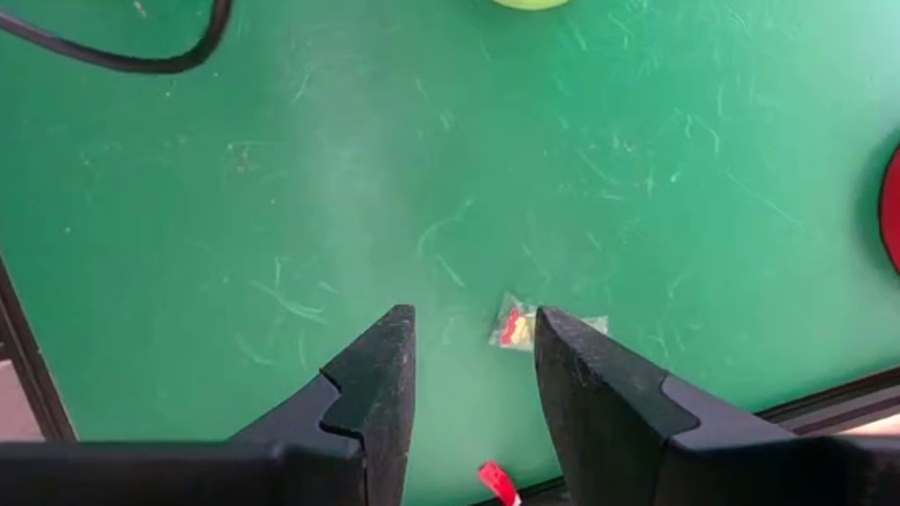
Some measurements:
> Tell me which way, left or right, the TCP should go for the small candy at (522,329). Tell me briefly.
Should be right.
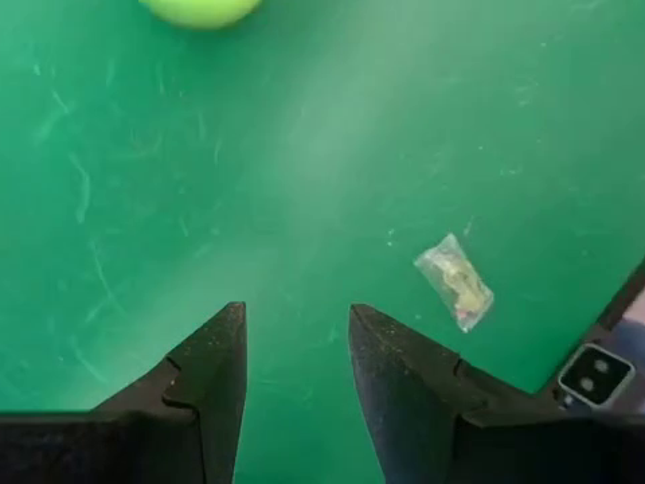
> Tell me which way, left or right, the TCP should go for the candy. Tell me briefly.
Should be right.
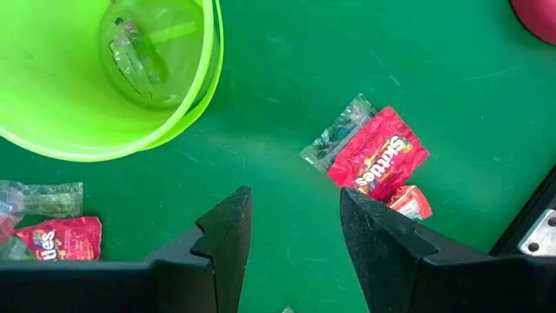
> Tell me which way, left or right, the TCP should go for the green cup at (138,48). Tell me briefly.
Should be left.
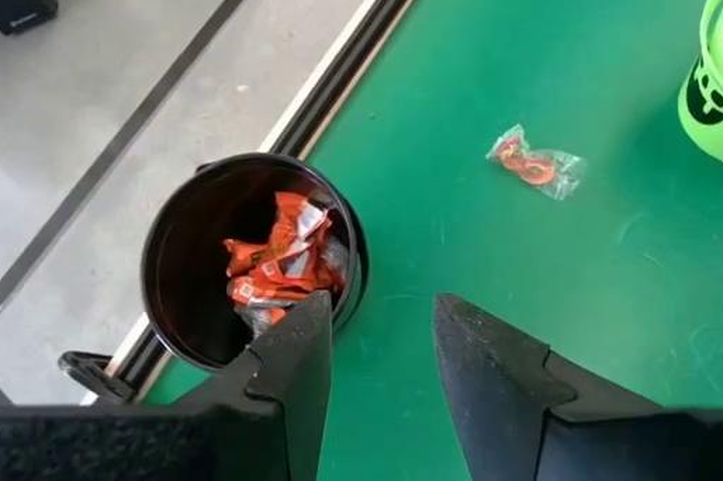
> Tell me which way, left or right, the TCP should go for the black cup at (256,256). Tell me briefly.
Should be left.
